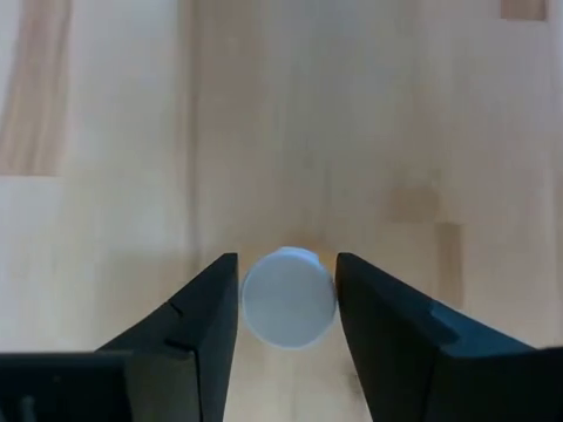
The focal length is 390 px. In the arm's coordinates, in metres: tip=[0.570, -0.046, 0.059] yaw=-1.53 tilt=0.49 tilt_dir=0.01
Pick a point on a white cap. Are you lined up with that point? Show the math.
White cap: at (289, 298)
Spot straight below the gripper: (297, 275)
Gap right in the image ≈ -0.003 m
Gap up in the image ≈ -0.006 m
Image right, in the arm's axes = (cos(yaw), sin(yaw)) = (cos(-1.53), sin(-1.53)) = (0.041, -0.999)
Image up, in the arm's axes = (-sin(yaw), cos(yaw)) = (0.999, 0.041)
Move = gap right × image right + gap up × image up = -0.003 × (0.041, -0.999) + (-0.006) × (0.999, 0.041) = (-0.006, 0.003) m
Target = tip + move = (0.570, -0.046) + (-0.006, 0.003) = (0.564, -0.043) m
Length of the move = √((-0.006)² + 0.003²) = 0.007 m
Lined up (within 0.02 m)? 0.007 < 0.02, so yes
